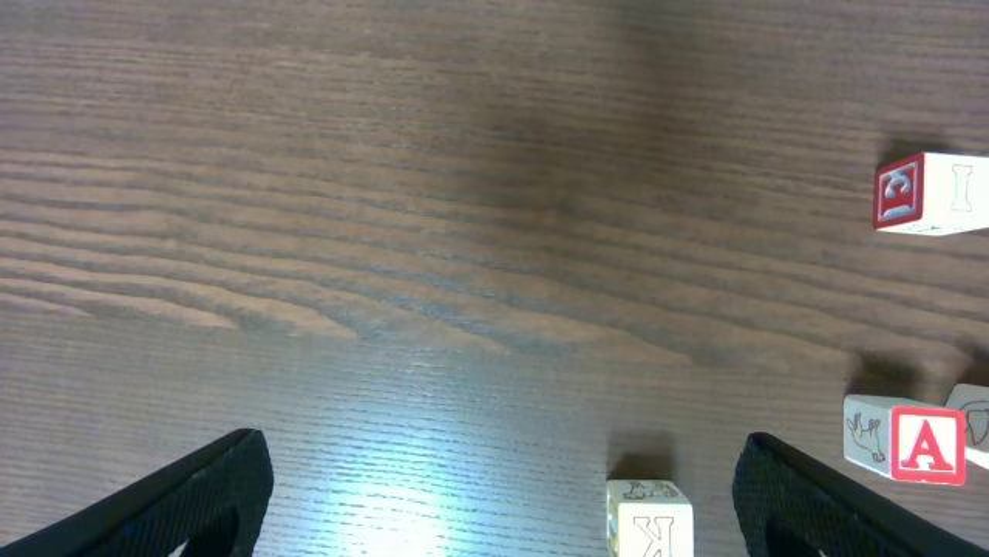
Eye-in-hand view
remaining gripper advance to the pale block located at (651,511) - 70 millimeters
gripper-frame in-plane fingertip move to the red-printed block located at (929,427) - right: 176 millimeters, down: 71 millimeters
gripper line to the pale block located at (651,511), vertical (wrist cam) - down: 102 millimeters
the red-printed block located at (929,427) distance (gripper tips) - 208 millimeters
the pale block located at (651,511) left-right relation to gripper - right
